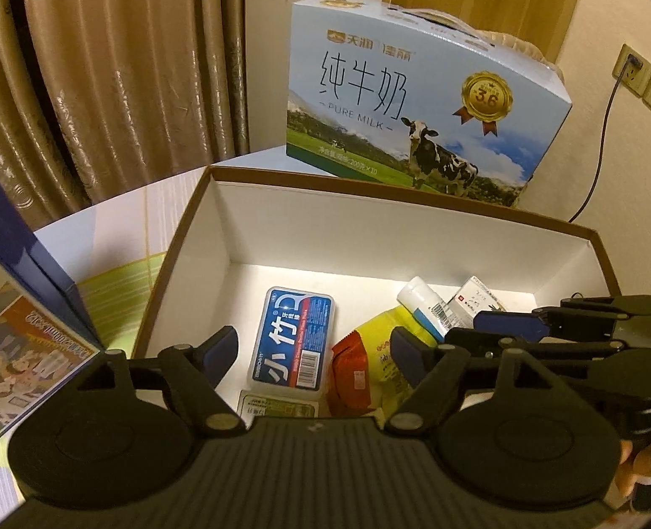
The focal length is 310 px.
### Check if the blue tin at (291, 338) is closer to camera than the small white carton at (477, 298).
Yes

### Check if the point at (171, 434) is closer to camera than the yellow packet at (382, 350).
Yes

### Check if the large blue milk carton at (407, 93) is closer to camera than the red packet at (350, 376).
No

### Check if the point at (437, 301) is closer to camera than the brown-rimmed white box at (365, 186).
No

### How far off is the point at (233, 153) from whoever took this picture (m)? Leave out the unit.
1.260

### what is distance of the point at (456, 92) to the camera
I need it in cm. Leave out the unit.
22.6

